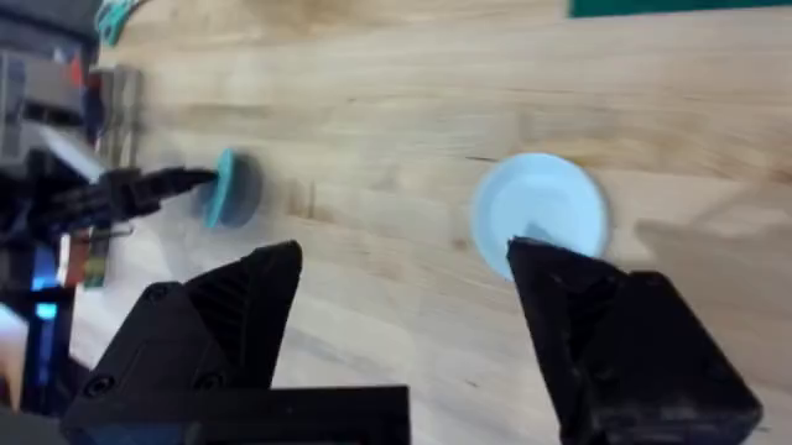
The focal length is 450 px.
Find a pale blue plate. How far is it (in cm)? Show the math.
Position in the image: (537, 199)
Opposite edges: (471, 229), (602, 194)
Span in the image = sqrt((602 - 471)^2 + (229 - 194)^2) = 136 px
Physical span ≈ 11.5 cm
Depth = focal length * physical span / span in the image = 450 * 11.5 / 136 = 38.1 cm
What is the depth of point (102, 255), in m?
0.802
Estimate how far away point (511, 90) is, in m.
0.413
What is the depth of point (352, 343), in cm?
50.1
